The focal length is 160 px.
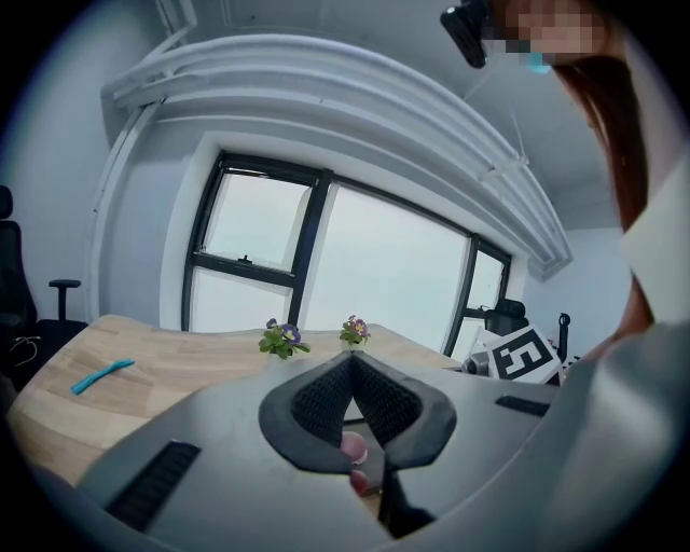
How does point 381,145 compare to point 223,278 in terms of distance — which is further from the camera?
point 223,278

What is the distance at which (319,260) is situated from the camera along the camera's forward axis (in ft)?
4.075

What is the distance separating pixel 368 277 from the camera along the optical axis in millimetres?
1330

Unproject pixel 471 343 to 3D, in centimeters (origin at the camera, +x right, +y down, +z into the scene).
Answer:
(103.1, 57.3, 109.6)

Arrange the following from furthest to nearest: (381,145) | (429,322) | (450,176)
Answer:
(429,322) → (450,176) → (381,145)

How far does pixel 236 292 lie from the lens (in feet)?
3.622

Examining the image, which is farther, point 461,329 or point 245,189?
point 461,329

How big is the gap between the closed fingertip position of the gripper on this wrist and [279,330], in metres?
0.327

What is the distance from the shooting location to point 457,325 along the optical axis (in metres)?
1.488

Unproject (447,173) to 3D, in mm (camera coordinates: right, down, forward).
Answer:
(790, -797, 1035)

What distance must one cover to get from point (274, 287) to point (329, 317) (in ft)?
1.620

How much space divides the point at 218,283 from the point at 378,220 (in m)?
1.385

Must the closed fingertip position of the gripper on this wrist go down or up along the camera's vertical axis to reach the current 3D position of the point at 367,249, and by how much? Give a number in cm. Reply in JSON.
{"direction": "up", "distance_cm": 25.7}

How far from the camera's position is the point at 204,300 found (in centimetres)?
104.9

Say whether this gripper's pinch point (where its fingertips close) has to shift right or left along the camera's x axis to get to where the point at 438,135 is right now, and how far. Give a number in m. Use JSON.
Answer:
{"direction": "right", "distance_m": 0.533}

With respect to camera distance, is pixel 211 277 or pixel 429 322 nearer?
pixel 211 277

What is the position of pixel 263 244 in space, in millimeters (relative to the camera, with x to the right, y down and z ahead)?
(-631, -229, 1141)

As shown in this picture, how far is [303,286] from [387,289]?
703 millimetres

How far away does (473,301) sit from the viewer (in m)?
1.568

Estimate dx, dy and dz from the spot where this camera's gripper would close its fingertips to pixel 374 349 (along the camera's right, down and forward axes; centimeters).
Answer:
(11.3, 27.9, 56.2)

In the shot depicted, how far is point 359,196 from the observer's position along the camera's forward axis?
4.137 feet

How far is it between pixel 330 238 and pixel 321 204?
0.269 m

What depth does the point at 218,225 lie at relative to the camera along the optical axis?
105.2 cm

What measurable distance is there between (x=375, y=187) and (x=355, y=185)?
0.552ft

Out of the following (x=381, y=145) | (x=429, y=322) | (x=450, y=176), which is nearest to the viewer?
(x=381, y=145)

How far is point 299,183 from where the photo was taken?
1121mm

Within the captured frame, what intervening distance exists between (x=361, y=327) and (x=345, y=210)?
3.204ft
